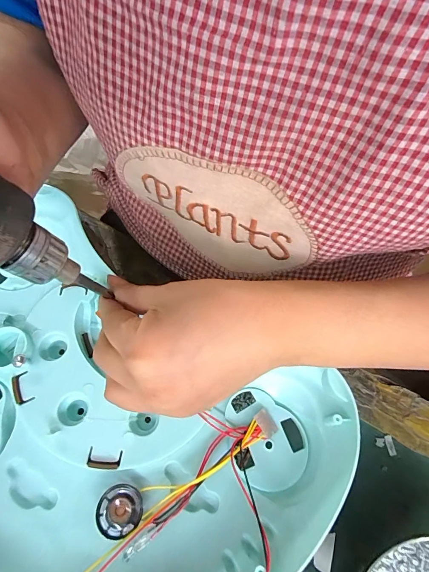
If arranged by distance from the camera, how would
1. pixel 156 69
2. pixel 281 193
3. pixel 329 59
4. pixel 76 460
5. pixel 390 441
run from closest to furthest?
pixel 329 59, pixel 156 69, pixel 281 193, pixel 76 460, pixel 390 441

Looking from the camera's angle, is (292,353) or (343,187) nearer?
(343,187)

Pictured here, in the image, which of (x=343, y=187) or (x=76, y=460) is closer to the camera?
(x=343, y=187)

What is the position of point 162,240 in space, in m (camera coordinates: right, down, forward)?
(-0.043, -0.037, 0.260)

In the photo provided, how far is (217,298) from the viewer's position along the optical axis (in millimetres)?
160

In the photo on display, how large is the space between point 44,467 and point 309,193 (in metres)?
0.237

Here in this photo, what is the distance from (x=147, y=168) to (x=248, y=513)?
0.715 feet

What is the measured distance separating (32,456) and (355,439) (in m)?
0.211

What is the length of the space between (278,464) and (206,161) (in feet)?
0.646

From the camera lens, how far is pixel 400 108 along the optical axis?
0.367ft

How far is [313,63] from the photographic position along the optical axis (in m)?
0.117

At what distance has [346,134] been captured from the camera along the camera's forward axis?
0.129 metres

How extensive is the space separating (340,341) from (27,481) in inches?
8.57

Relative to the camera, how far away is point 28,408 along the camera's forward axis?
224mm

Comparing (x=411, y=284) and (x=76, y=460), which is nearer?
(x=411, y=284)

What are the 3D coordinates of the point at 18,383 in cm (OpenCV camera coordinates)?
(-14.2, 7.1, 23.0)

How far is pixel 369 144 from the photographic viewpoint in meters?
0.125

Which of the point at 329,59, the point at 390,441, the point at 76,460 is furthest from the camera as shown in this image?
the point at 390,441

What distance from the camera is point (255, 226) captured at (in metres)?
0.187

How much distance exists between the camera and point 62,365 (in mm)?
237

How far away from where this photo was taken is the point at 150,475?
21.3 centimetres

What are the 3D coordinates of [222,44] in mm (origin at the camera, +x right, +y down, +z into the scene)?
(3, -90, 119)

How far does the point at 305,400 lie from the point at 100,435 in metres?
0.145
